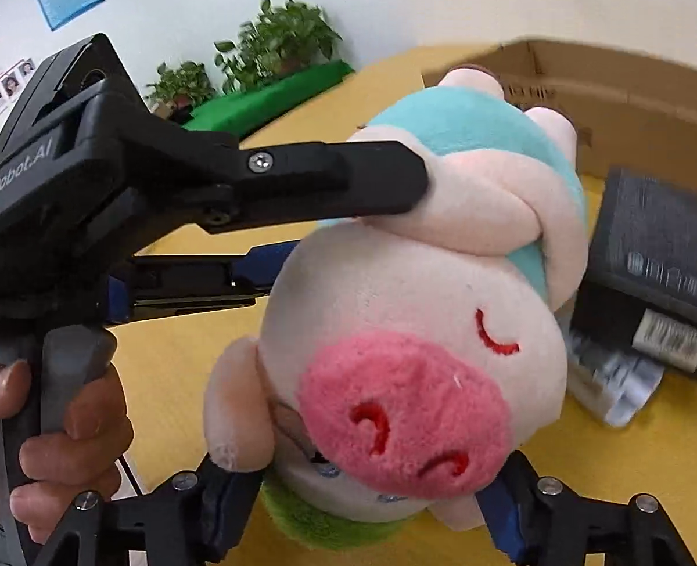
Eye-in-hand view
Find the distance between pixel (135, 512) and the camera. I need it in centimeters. 6.1 centimeters
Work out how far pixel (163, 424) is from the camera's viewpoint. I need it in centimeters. 21.0 centimeters
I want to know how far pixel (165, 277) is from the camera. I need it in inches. 5.1 inches
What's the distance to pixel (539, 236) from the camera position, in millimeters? 76 millimeters
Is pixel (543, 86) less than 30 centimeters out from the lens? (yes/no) yes
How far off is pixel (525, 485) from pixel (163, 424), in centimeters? 22.8 centimeters
